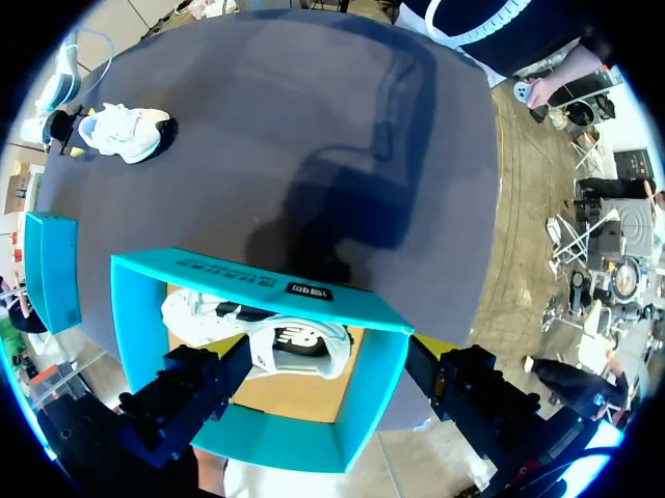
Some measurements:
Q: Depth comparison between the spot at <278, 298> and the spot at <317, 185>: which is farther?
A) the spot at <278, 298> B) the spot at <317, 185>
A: B
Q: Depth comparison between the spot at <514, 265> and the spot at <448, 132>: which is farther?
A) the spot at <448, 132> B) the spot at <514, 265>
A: B
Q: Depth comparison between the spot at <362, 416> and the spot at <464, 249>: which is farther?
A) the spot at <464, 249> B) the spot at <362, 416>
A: A
